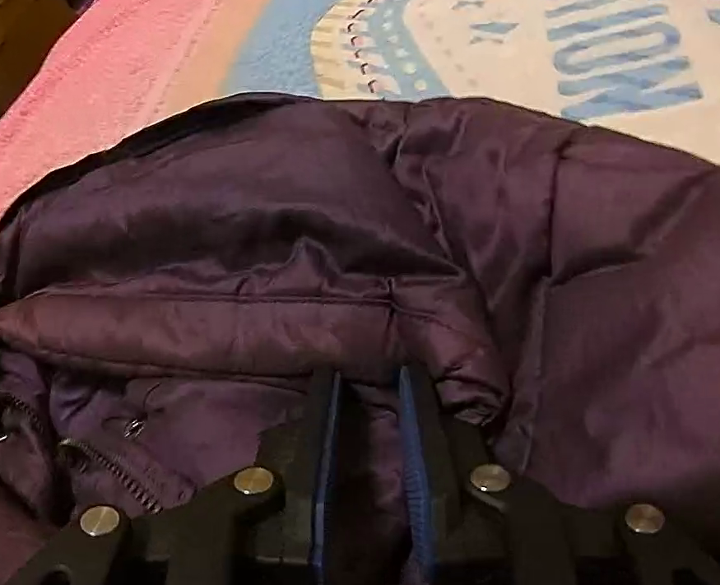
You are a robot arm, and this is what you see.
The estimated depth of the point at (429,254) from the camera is 4.6 inches.
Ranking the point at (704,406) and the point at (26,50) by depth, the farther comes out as the point at (26,50).
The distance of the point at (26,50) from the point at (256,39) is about 55.6 inches.
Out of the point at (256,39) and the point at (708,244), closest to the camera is the point at (708,244).
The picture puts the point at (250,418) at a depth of 4.9 inches.
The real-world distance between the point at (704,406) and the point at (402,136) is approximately 4.1 inches.
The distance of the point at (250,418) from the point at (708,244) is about 4.6 inches.
